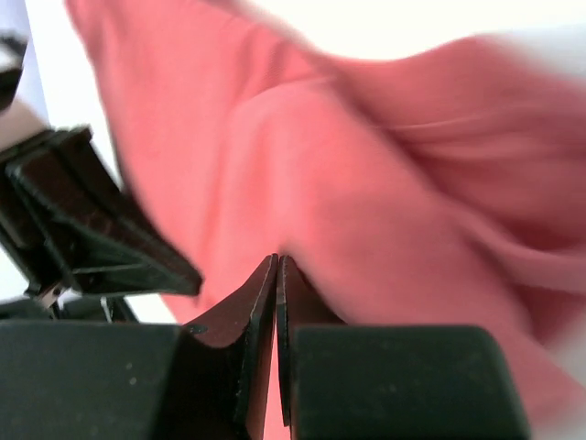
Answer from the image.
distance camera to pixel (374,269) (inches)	4.6
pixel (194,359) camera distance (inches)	1.5
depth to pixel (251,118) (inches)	5.5
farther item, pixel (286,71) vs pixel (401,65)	pixel (286,71)
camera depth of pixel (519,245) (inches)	3.6
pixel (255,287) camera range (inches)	4.1
